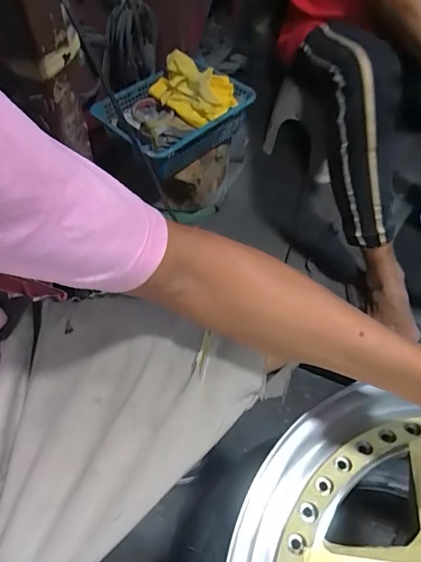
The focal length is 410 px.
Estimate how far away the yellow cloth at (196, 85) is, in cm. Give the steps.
Endpoints: (166, 64), (236, 104)
Actual size ≈ 17.9 cm
Size in the image = sqrt((236 - 166)^2 + (104 - 64)^2) = 81 px
Distance from the camera = focal length * actual size / size in the image = 410 * 17.9 / 81 = 90.6 cm
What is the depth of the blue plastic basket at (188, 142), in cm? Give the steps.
Endpoints: (90, 112), (254, 93)
Actual size ≈ 36.8 cm
Size in the image = sqrt((254 - 90)^2 + (112 - 93)^2) = 165 px
Distance from the camera = focal length * actual size / size in the image = 410 * 36.8 / 165 = 91.4 cm
